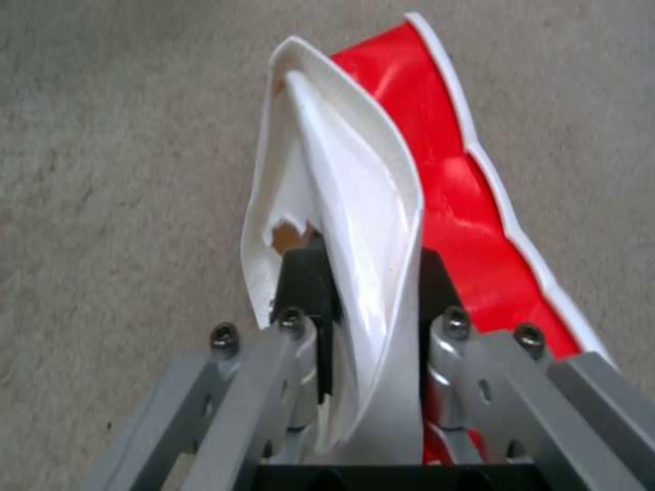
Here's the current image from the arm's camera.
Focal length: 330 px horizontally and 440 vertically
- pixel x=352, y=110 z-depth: 0.119 metres
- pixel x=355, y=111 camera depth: 0.119 metres
